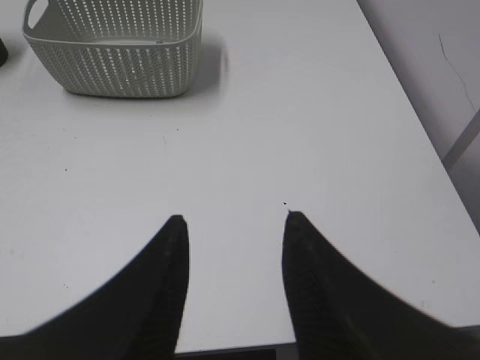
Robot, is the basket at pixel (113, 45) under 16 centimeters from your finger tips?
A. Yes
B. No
B

